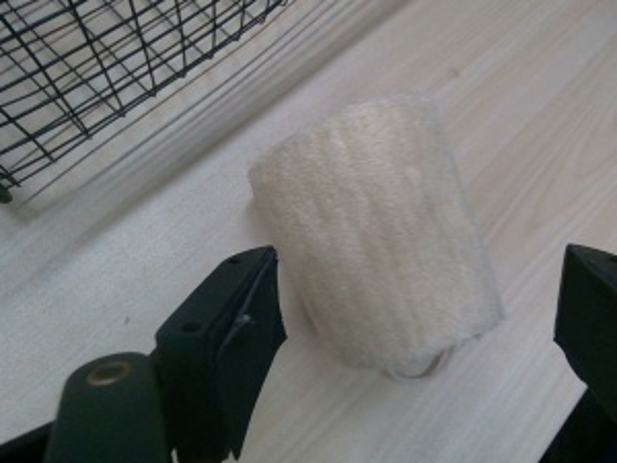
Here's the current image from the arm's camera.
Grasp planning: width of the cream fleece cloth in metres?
~0.058 metres
